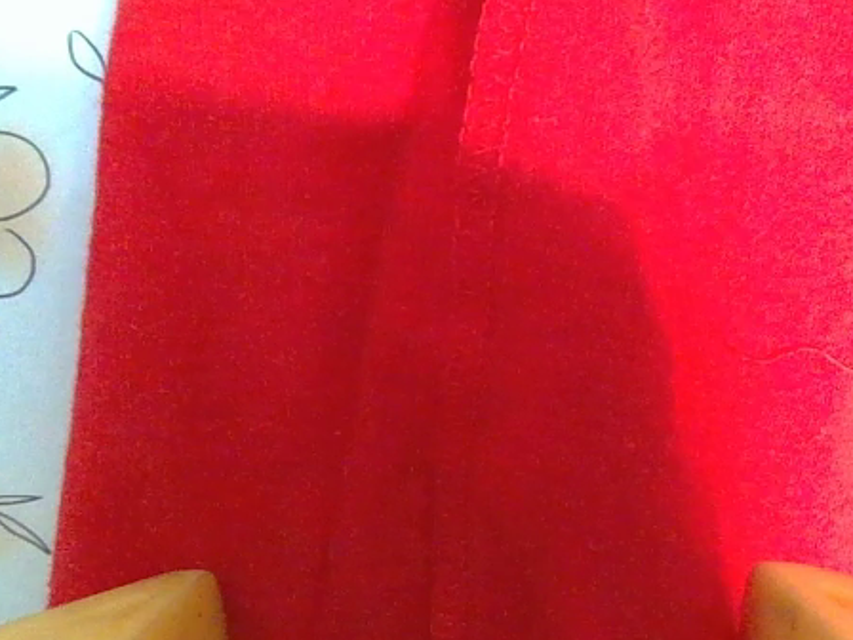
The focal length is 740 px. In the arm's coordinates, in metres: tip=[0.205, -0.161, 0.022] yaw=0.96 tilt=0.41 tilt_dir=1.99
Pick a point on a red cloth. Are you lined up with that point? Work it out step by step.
Red cloth: at (570, 303)
Spot straight below the gripper: (480, 593)
Offset right in the image ≈ 0.012 m
Offset up in the image ≈ 0.037 m
Image right, in the arm's axes = (cos(yaw), sin(yaw)) = (cos(0.96), sin(0.96)) = (0.574, 0.819)
Image up, in the arm's axes = (-sin(yaw), cos(yaw)) = (-0.819, 0.574)
Move = offset right × image right + offset up × image up = 0.012 × (0.574, 0.819) + 0.037 × (-0.819, 0.574) = (-0.023, 0.031) m
Goal = tip + move = (0.205, -0.161) + (-0.023, 0.031) = (0.182, -0.130) m
Distance to move = √((-0.023)² + 0.031²) = 0.039 m
Lined up (within 0.02 m)? 0.039 ≥ 0.02, so no
